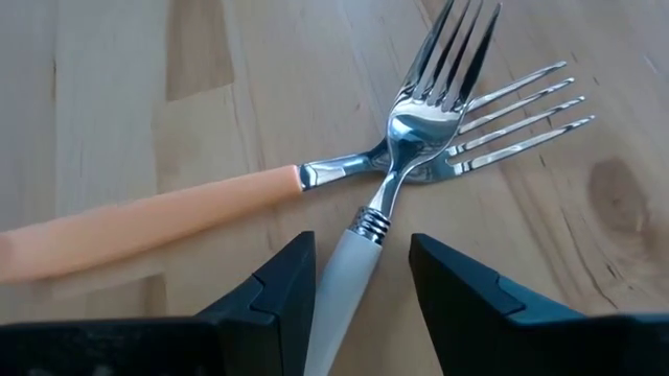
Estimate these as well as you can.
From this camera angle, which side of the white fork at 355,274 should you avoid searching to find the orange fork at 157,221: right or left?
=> right
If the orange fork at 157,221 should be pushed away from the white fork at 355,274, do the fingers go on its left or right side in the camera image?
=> right
